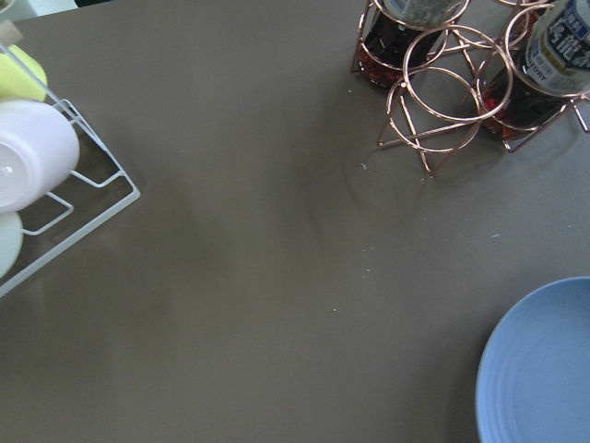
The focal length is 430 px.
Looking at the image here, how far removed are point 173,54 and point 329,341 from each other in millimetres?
342

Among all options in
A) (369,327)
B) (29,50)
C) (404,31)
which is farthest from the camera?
(29,50)

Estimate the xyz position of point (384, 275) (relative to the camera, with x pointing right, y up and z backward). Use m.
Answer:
(0.086, -0.049, -0.410)

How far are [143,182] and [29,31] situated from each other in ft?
0.735

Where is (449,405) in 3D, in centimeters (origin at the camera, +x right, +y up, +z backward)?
(13.7, -16.2, -38.2)

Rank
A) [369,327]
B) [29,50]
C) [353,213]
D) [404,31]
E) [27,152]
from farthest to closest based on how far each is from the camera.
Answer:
[29,50], [353,213], [369,327], [404,31], [27,152]

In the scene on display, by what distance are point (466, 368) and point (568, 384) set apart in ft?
0.304

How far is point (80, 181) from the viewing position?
426mm

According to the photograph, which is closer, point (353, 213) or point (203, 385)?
point (203, 385)

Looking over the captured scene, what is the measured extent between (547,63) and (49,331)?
47.7 centimetres

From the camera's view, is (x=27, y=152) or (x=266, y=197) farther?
(x=266, y=197)

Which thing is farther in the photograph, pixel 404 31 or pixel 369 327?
pixel 369 327

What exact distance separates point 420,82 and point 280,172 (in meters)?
0.184

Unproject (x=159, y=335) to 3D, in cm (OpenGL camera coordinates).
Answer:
(-12.5, -10.2, -39.2)

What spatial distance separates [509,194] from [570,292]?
10.8cm

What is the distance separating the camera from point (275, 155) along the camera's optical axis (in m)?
0.439

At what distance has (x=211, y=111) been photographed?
450 mm

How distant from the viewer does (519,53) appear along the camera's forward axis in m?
0.357

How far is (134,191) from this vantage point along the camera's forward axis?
0.416 m

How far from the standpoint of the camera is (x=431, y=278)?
41.1 cm

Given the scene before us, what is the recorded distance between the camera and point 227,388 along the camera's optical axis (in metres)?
0.381

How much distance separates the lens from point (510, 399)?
0.380 metres

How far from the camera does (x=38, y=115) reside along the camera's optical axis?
12.07 inches
